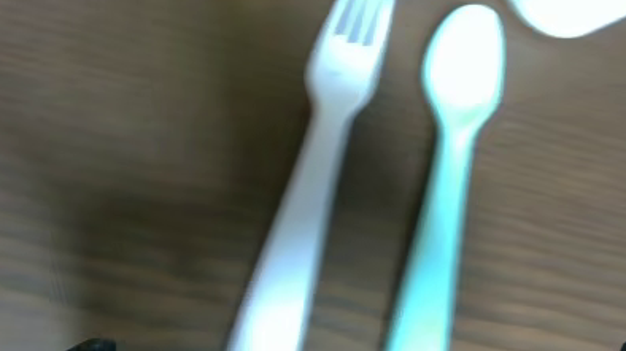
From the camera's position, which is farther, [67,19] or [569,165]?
[569,165]

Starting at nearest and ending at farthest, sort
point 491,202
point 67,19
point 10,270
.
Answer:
point 10,270 < point 67,19 < point 491,202

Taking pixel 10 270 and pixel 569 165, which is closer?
pixel 10 270

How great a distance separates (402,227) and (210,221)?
0.072 m

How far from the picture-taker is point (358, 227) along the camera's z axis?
195mm

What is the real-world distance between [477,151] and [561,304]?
0.073m

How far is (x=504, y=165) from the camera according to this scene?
214mm

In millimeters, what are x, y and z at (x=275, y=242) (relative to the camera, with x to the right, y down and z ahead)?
(-12, 23, 181)

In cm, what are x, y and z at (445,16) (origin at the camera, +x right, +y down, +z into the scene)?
(5.9, -7.0, 22.3)

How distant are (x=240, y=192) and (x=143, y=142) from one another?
3.8 centimetres

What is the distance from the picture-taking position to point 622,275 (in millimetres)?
216

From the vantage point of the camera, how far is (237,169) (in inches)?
7.49

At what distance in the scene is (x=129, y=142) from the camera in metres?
0.185

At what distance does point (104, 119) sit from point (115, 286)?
0.187 feet

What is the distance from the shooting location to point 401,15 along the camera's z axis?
21.8cm

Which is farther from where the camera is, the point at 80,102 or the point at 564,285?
the point at 564,285

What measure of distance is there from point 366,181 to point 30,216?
0.115m

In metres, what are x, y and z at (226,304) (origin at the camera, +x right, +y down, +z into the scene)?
(-0.029, 0.044, 0.180)

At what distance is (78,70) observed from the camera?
0.186 meters

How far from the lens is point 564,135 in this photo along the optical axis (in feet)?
0.735

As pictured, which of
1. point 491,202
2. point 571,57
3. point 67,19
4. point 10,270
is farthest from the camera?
point 571,57

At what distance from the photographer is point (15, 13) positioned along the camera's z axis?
0.610ft

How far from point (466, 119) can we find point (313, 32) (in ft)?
0.231
